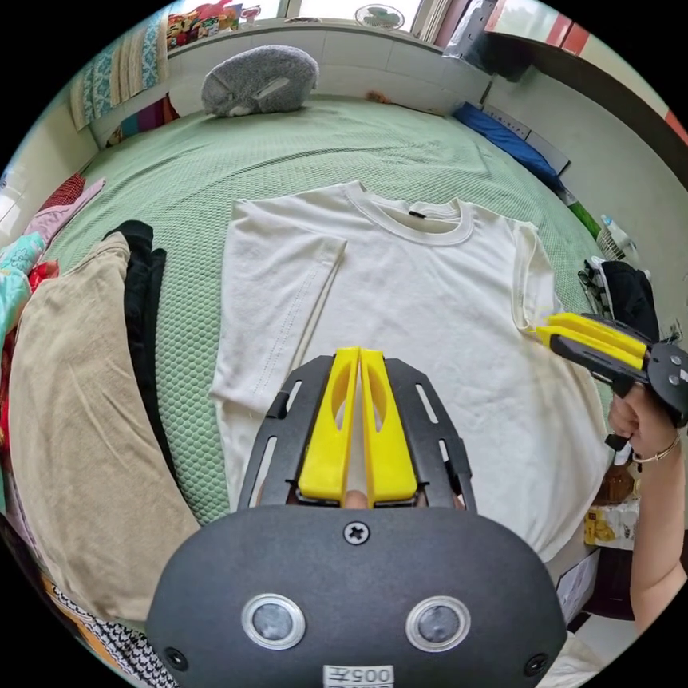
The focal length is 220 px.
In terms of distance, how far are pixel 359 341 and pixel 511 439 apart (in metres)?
0.194

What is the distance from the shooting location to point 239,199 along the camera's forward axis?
0.876 ft

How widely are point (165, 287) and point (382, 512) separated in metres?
0.280

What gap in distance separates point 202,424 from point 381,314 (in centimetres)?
19.4

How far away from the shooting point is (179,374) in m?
0.174

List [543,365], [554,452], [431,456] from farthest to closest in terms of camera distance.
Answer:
[543,365], [554,452], [431,456]

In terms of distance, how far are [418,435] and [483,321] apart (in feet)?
0.707

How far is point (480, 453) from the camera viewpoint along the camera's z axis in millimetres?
178

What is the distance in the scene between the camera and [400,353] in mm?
208

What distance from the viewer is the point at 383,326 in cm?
21.6

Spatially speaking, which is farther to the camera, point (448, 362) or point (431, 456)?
point (448, 362)

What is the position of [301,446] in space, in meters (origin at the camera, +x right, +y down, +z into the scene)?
(-0.015, 0.035, 0.072)

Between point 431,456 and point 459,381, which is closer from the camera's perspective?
point 431,456

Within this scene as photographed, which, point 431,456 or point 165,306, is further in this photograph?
point 165,306

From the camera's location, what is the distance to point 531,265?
10.92 inches

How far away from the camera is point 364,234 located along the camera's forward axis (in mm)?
254

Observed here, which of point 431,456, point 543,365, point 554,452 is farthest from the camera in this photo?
point 543,365

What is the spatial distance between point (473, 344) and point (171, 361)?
1.007 ft

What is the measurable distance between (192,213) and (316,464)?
0.358m

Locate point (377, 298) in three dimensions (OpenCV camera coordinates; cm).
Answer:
(3.4, -4.7, 22.6)

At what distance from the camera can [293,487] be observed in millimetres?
61

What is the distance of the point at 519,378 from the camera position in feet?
0.686

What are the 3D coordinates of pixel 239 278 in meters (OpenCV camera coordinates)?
(-0.103, -0.065, 0.207)
